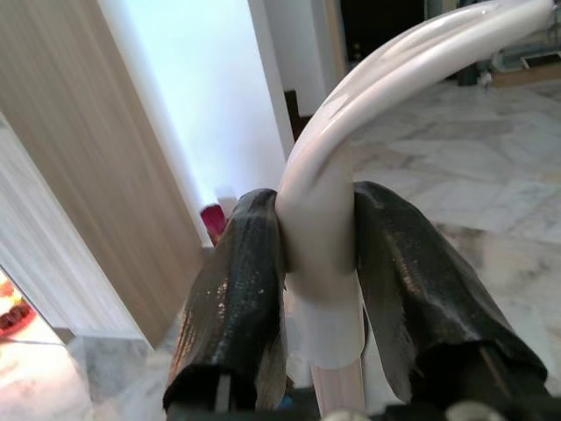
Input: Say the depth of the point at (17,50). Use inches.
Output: ~32.6 inches
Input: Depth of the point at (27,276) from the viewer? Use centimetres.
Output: ~109.0 centimetres
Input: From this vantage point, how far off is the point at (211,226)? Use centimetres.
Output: ~122.3 centimetres
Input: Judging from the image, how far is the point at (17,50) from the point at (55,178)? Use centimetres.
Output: ~30.3 centimetres
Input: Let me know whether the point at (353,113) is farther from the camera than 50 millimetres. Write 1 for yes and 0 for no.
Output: 1
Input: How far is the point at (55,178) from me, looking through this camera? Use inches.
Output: ~34.5 inches
